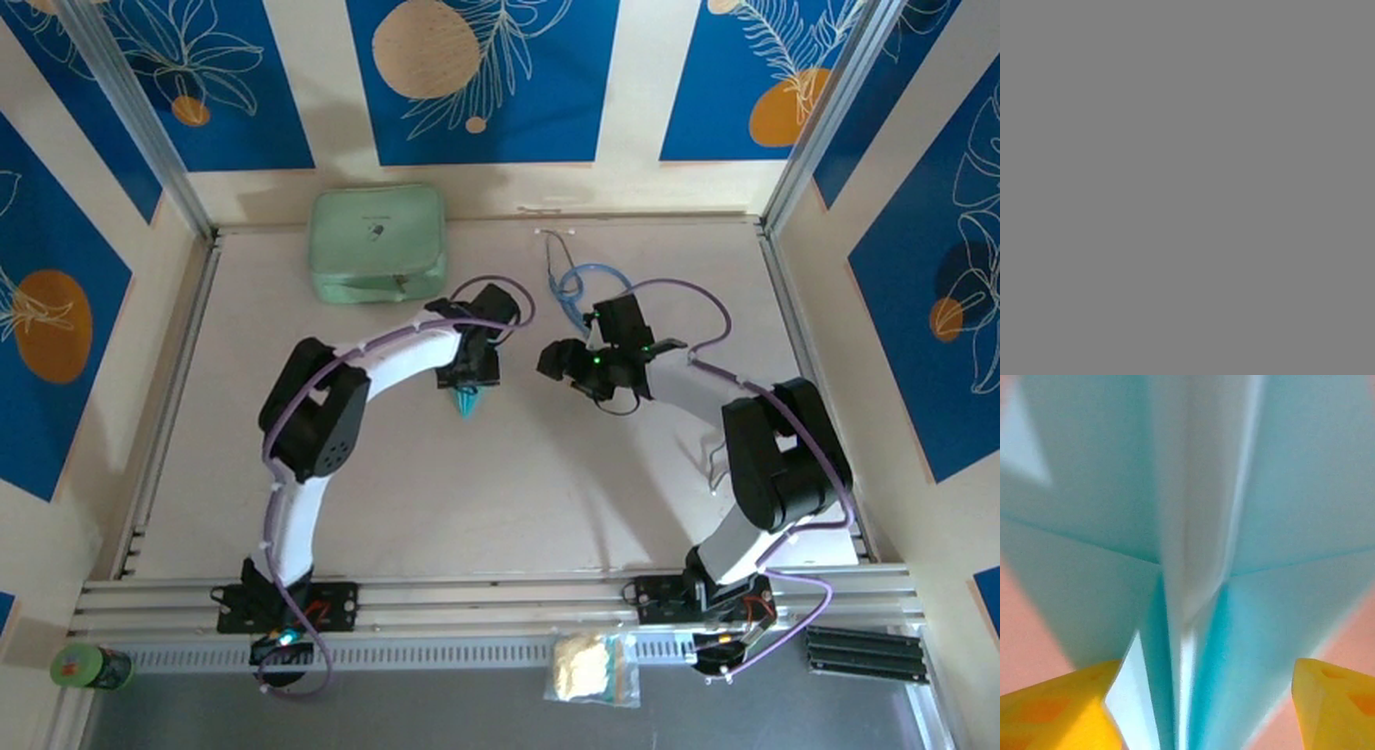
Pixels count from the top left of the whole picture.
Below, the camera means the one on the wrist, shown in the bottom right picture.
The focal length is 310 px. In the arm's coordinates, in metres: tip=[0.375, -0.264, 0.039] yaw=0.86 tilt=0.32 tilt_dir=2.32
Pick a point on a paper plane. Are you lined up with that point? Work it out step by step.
Paper plane: at (1300, 511)
Spot straight below the gripper: (1208, 652)
Error right in the image ≈ 0.031 m
Error up in the image ≈ 0.048 m
Image right, in the arm's axes = (cos(yaw), sin(yaw)) = (cos(0.86), sin(0.86)) = (0.652, 0.758)
Image up, in the arm's axes = (-sin(yaw), cos(yaw)) = (-0.758, 0.652)
Move = error right × image right + error up × image up = 0.031 × (0.652, 0.758) + 0.048 × (-0.758, 0.652) = (-0.016, 0.055) m
New position = tip + move = (0.375, -0.264) + (-0.016, 0.055) = (0.359, -0.209) m
Length of the move = √((-0.016)² + 0.055²) = 0.057 m
Lined up (within 0.02 m)? 0.057 ≥ 0.02, so no
